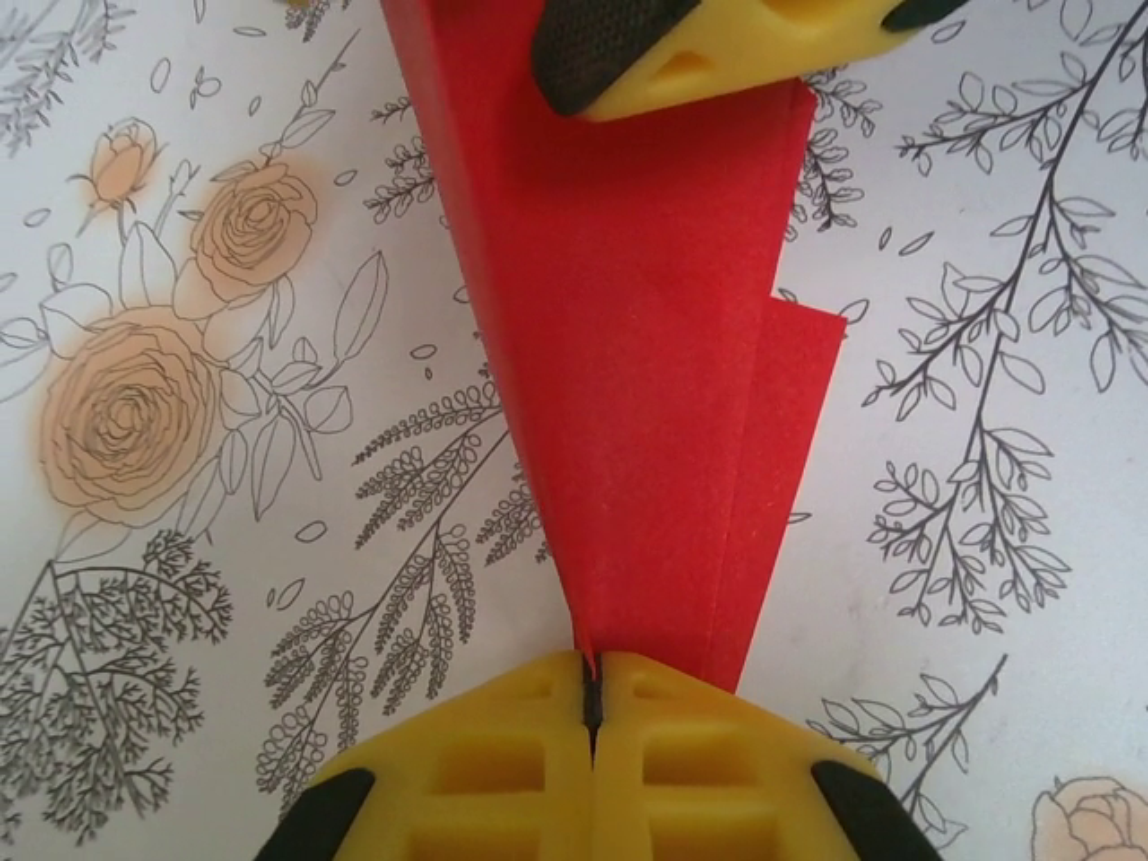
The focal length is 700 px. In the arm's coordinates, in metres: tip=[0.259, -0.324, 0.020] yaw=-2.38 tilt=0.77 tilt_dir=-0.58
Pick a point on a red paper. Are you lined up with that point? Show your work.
Red paper: pixel (619, 243)
Where the gripper would land if lowered straight down: (600, 685)
Error right in the picture ≈ 0.007 m
Error up in the picture ≈ 0.062 m
Picture right, in the arm's axes = (cos(yaw), sin(yaw)) = (cos(-2.38), sin(-2.38)) = (-0.724, -0.690)
Picture up, in the arm's axes = (-sin(yaw), cos(yaw)) = (0.690, -0.724)
Move = error right × picture right + error up × picture up = 0.007 × (-0.724, -0.690) + 0.062 × (0.690, -0.724) = (0.038, -0.050) m
Goal = tip + move = (0.259, -0.324) + (0.038, -0.050) = (0.297, -0.374) m
Length of the move = √(0.038² + (-0.050)²) = 0.063 m
Lined up (within 0.02 m)? 0.063 ≥ 0.02, so no
